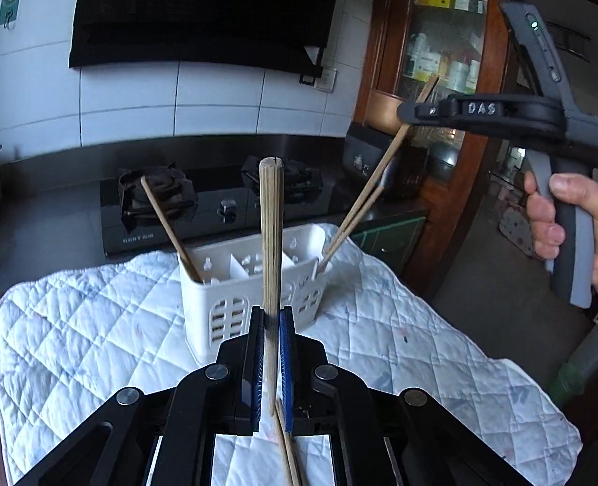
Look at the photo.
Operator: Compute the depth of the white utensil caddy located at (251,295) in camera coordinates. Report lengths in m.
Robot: about 0.296 m
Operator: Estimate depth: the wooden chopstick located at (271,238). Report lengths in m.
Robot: about 0.101 m
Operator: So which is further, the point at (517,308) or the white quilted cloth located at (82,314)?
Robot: the point at (517,308)
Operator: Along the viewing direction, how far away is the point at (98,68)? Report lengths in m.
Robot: about 0.597 m
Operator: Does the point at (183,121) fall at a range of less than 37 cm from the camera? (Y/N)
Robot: N
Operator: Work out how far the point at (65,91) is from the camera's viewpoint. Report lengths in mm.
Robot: about 567 mm
